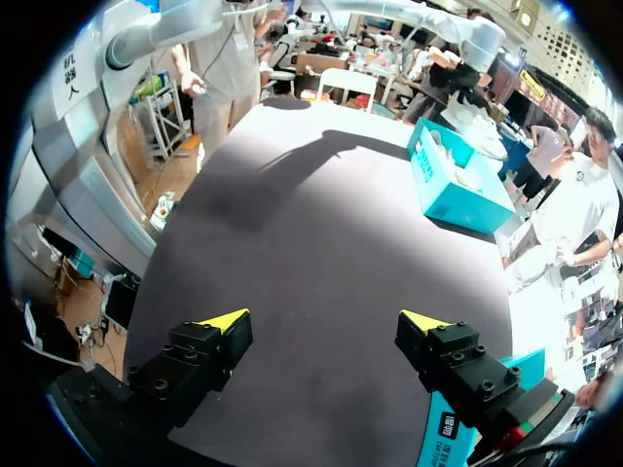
<question>Guess how far pixel 271,127 is from the lens. Reply in plain English.</question>
<answer>Looks like 63 centimetres.</answer>
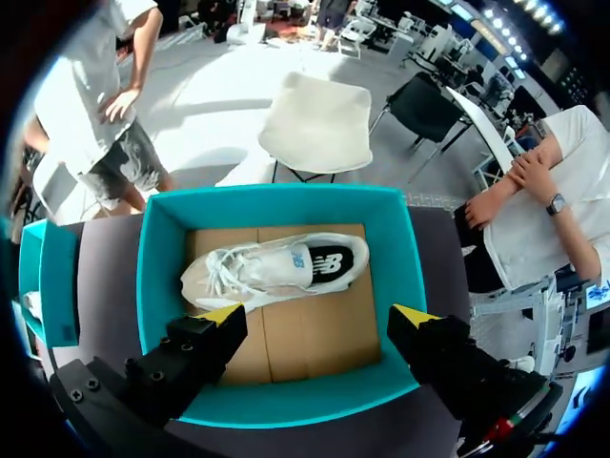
<question>Guess how far pixel 462,188 is from the lens. Reply in plain English.</question>
<answer>Looks like 177 centimetres.</answer>
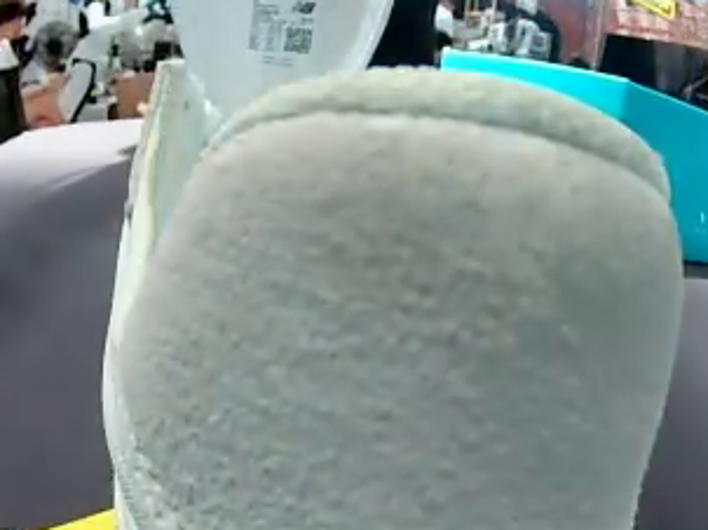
<question>Guess how far pixel 519,31 is from the lens. Reply in plain English.</question>
<answer>Looks like 428 centimetres.</answer>
